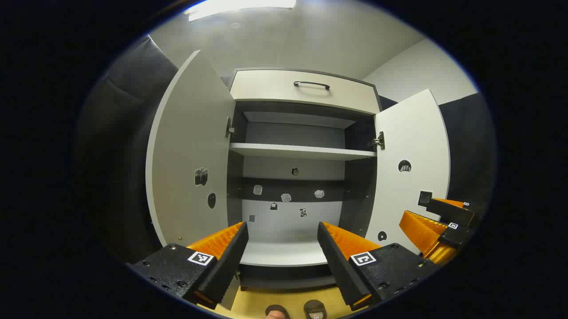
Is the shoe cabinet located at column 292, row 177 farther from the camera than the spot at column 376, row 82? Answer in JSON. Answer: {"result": false}
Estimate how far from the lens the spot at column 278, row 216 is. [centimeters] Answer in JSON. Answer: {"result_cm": 62.2}
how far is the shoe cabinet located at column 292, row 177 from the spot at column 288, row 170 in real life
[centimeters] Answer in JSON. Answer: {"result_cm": 4.0}
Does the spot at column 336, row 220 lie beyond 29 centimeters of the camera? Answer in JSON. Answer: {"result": true}
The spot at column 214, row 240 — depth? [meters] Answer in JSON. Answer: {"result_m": 0.093}
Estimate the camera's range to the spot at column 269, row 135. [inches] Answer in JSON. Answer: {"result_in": 25.8}
